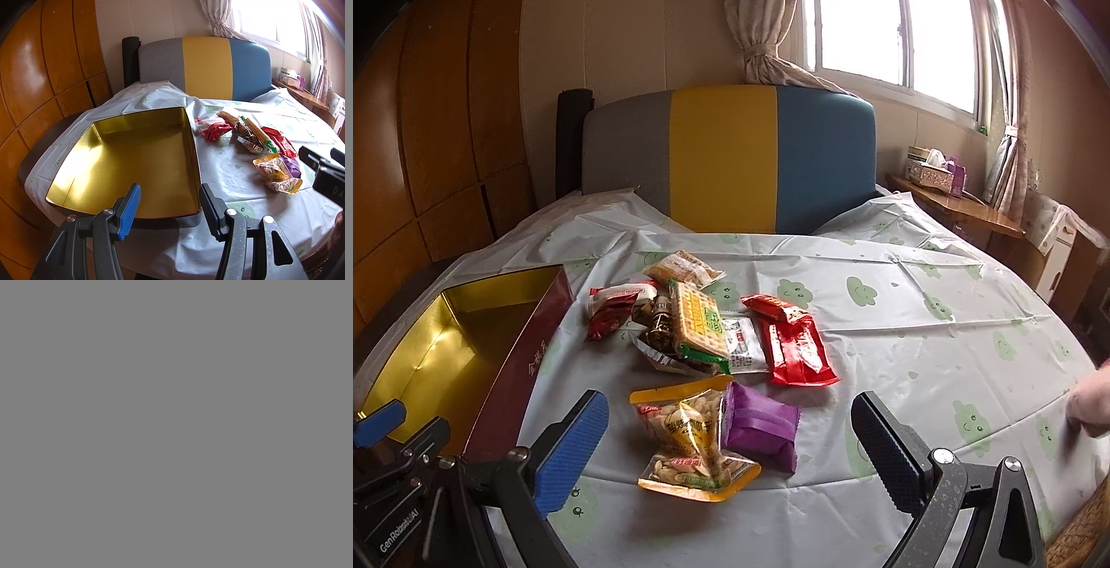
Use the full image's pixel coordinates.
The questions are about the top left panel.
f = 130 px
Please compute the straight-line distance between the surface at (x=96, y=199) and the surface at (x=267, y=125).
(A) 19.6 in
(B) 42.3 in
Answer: A
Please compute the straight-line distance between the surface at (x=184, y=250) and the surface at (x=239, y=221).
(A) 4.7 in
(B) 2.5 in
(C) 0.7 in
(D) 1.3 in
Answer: A
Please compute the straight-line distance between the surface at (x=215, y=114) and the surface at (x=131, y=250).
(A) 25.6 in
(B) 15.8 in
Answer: B
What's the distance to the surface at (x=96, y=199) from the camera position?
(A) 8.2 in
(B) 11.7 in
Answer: A
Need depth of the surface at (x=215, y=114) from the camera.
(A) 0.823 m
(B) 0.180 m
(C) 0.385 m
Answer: C
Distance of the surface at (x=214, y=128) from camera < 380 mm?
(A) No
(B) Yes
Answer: B
